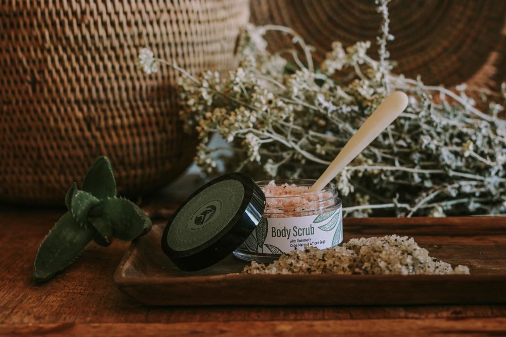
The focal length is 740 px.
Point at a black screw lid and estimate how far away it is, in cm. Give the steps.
Location: (213, 222)
Endpoints: (170, 259), (255, 184)
Size in the image = sqrt((255 - 170)**2 + (259 - 184)**2) = 113 px
True size ~ 7.5 cm
Depth = focal length * true size / size in the image = 740 * 7.5 / 113 = 49.1 cm
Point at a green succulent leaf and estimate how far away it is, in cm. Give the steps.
Location: (89, 221)
Endpoints: (32, 275), (115, 196)
Size in the image = sqrt((115 - 32)**2 + (275 - 196)**2) = 115 px
True size ~ 8.1 cm
Depth = focal length * true size / size in the image = 740 * 8.1 / 115 = 52.1 cm
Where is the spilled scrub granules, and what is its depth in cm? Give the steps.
Location: (361, 258)
Endpoints: (242, 271), (465, 266)
Size in the image = sqrt((465 - 242)**2 + (271 - 266)**2) = 223 px
True size ~ 13.9 cm
Depth = focal length * true size / size in the image = 740 * 13.9 / 223 = 46.1 cm
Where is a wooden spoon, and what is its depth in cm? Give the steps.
Location: (363, 137)
Endpoints: (311, 191), (405, 93)
Size in the image = sqrt((405 - 311)**2 + (191 - 93)**2) = 136 px
True size ~ 9.4 cm
Depth = focal length * true size / size in the image = 740 * 9.4 / 136 = 51.1 cm
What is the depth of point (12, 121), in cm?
63.8
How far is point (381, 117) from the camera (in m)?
0.506
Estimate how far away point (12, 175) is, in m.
0.663
